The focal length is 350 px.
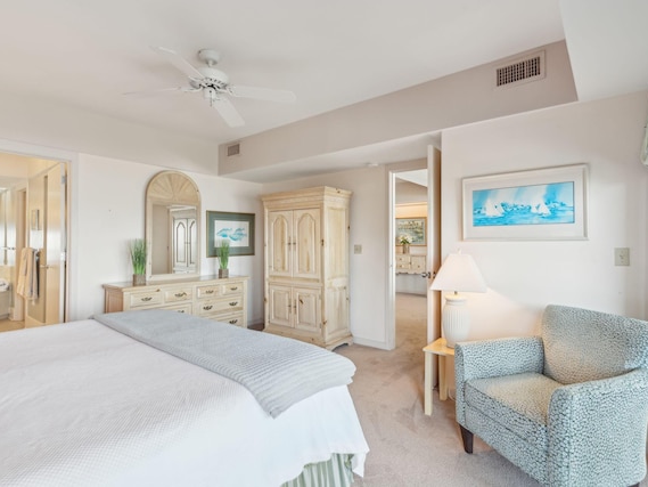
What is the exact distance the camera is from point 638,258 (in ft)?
6.64

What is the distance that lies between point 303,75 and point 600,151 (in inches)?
82.3

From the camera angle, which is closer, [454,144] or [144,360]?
[144,360]

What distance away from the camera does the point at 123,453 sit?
0.93m

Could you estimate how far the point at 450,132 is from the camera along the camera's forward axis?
2.74 m

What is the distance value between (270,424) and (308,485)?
410 mm

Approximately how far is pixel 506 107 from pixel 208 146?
136 inches

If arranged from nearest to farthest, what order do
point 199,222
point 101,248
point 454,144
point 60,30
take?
1. point 60,30
2. point 454,144
3. point 101,248
4. point 199,222

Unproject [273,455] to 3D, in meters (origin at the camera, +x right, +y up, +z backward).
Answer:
(-0.18, -0.76, -1.25)

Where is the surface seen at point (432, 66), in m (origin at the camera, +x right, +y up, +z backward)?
(0.80, 1.31, -2.56)

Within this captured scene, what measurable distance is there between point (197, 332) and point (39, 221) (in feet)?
11.5

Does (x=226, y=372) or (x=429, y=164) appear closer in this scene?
(x=226, y=372)

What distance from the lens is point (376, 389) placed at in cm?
287

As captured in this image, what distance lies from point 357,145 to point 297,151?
2.48ft

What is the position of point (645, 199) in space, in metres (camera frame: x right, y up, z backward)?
(1.87, 0.26, -2.01)

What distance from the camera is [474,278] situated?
2388mm

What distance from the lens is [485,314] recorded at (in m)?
2.58

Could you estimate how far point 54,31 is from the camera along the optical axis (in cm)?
213

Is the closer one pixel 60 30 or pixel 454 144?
pixel 60 30

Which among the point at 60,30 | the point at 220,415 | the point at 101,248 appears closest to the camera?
the point at 220,415

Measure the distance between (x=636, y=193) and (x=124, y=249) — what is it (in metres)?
4.33

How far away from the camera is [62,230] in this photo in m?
3.40

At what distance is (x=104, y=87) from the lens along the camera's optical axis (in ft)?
9.46
